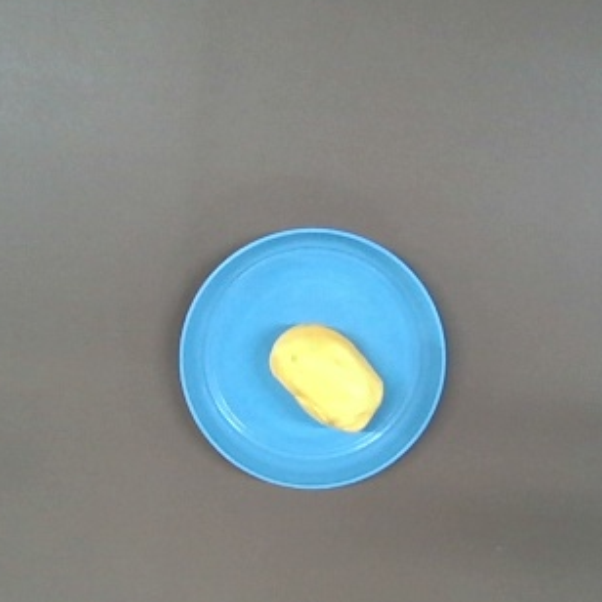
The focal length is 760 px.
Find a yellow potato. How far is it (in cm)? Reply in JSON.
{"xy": [317, 362], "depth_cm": 53.9}
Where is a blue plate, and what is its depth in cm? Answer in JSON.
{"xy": [305, 274], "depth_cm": 56.3}
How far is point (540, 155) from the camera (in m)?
0.551
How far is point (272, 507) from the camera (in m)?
0.612
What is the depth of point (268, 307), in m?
0.570
